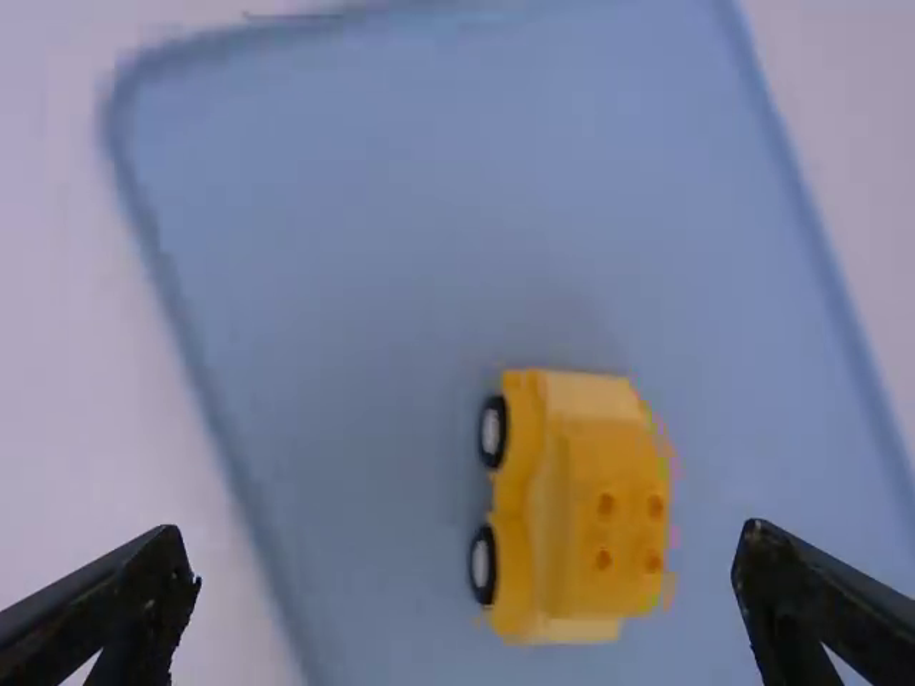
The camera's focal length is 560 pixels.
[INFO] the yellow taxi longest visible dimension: 9.0cm
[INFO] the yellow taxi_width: 5.9cm
